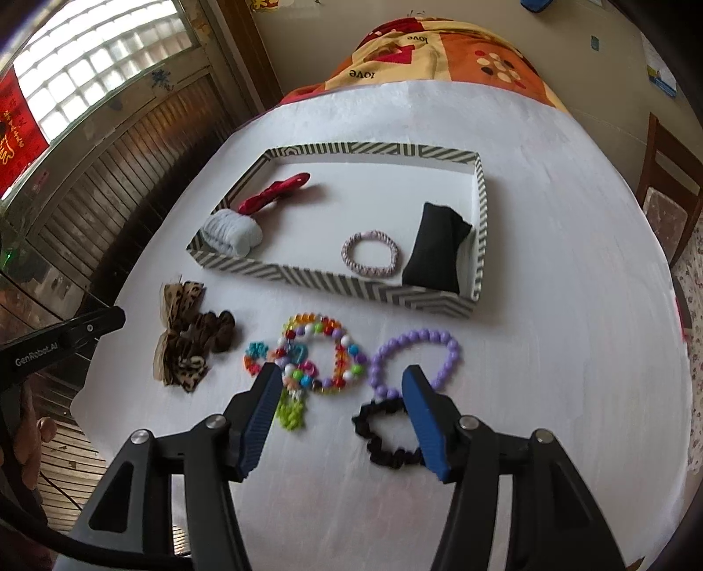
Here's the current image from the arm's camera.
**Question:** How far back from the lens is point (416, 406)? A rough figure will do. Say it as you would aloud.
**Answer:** ten centimetres

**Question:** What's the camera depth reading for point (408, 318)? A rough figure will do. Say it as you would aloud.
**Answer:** twenty-three centimetres

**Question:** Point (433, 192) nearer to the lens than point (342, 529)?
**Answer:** no

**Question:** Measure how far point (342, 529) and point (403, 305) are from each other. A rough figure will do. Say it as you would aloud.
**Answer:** twenty centimetres

